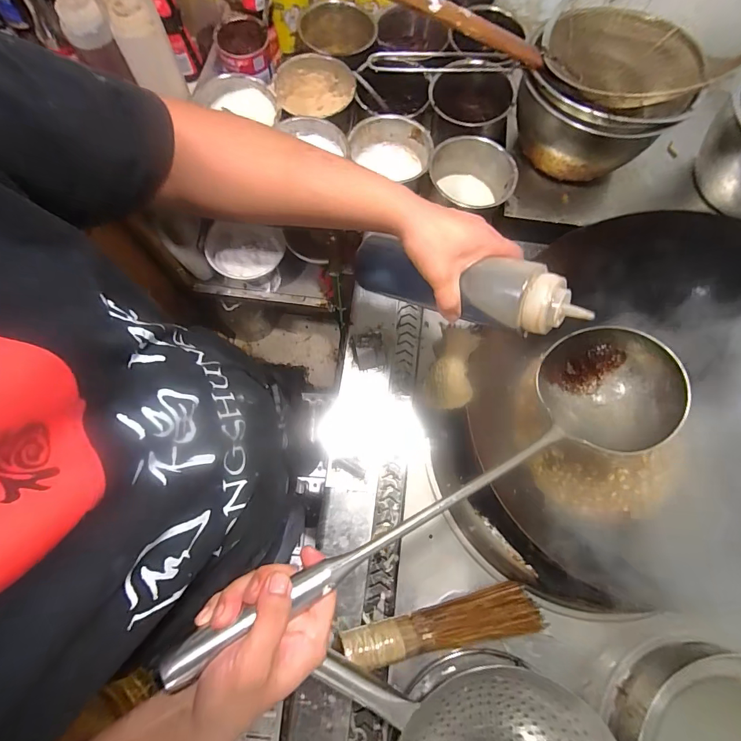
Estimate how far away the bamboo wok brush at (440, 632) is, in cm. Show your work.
Edges: (337, 649), (535, 603)
Physical size across the line of sight ~ 28.2 cm
Size in pixels = sqrt((535 - 337)**2 + (649 - 603)**2) = 203 px
Focal length ~ 400 px
Distance from the camera = focal length * physical size / size in pixels = 400 * 28.2 / 203 = 55.6 cm
